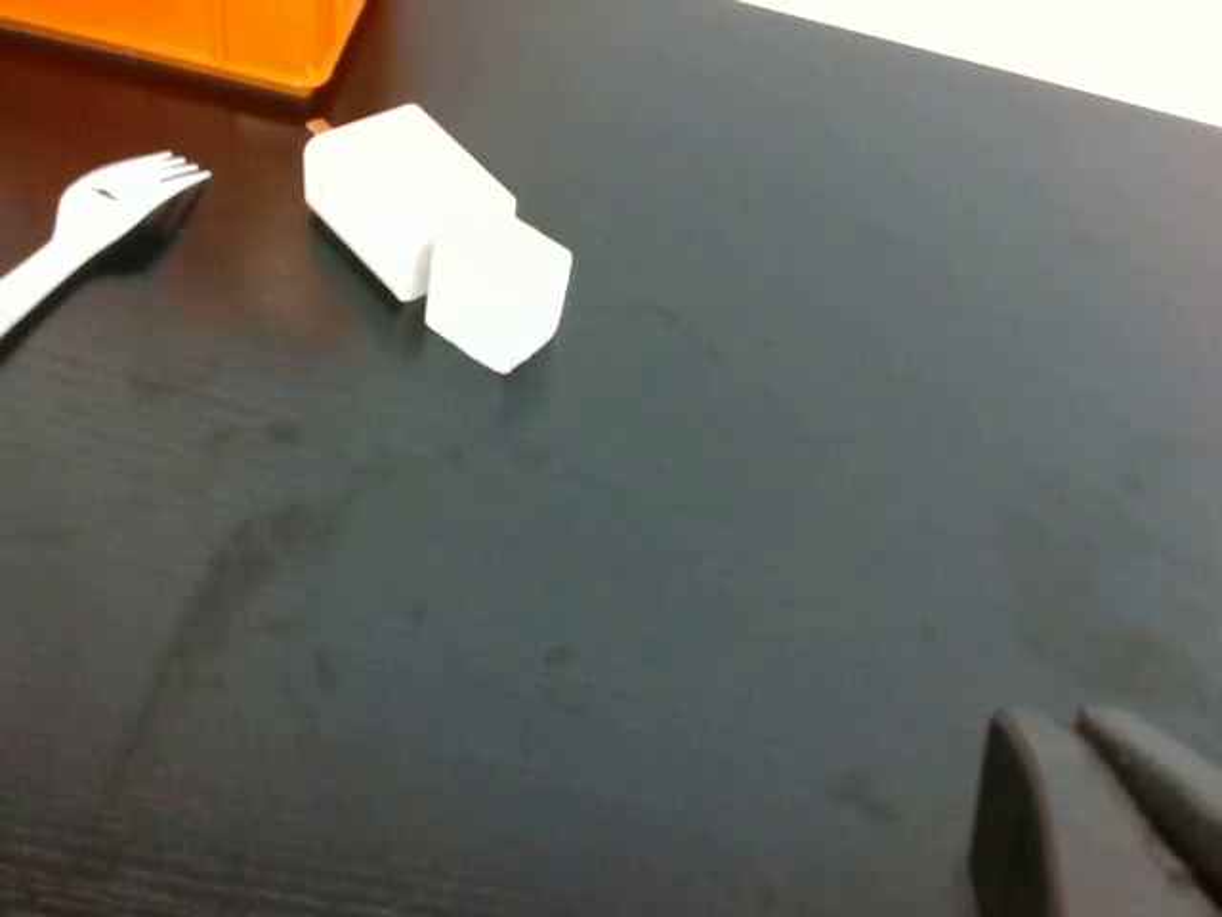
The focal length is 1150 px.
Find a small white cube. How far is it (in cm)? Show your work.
Position in the image: (497, 289)
Opposite edges: (432, 251), (558, 327)
Span in pixels = √((558 − 432)² + (327 − 251)²) = 147 px
Physical span ≈ 4.5 cm
Depth = focal length × physical span ÷ span in pixels = 1150 × 4.5 ÷ 147 = 35.2 cm
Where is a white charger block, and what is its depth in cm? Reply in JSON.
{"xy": [409, 214], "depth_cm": 34.5}
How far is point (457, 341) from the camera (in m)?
0.35
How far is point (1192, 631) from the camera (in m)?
0.35
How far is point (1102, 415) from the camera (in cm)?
39.7
